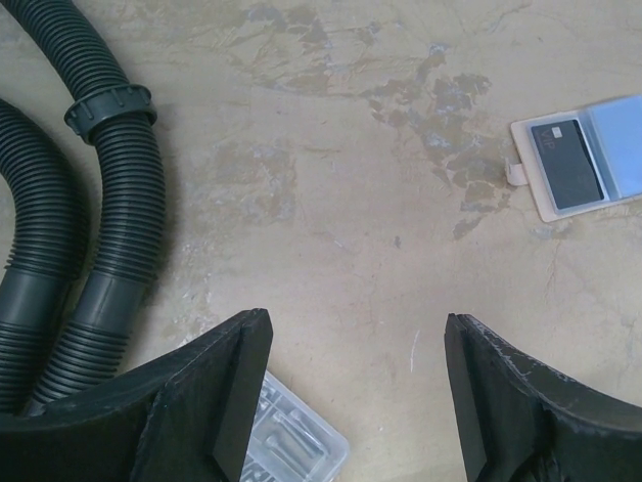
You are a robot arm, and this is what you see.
the dark credit card width estimate: 1.9 inches
length (the dark credit card): 3.3 inches
